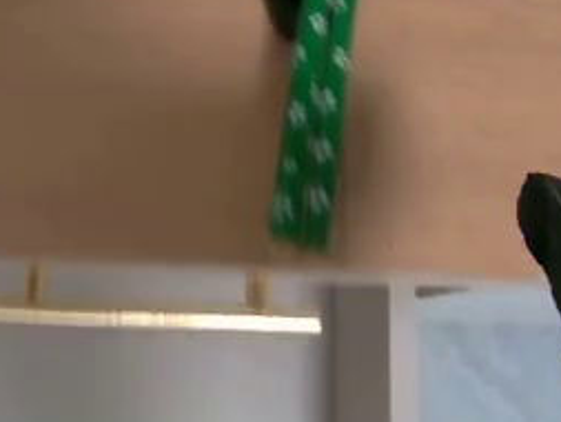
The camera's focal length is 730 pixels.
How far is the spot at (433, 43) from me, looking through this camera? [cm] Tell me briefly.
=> Close to 21.0 centimeters.
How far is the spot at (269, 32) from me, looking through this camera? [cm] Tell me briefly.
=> Close to 20.2 centimeters.
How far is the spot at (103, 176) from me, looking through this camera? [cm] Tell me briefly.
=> Close to 18.4 centimeters.
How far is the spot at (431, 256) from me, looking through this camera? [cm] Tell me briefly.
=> Close to 19.7 centimeters.
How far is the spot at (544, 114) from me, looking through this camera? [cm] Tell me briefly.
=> Close to 21.2 centimeters.
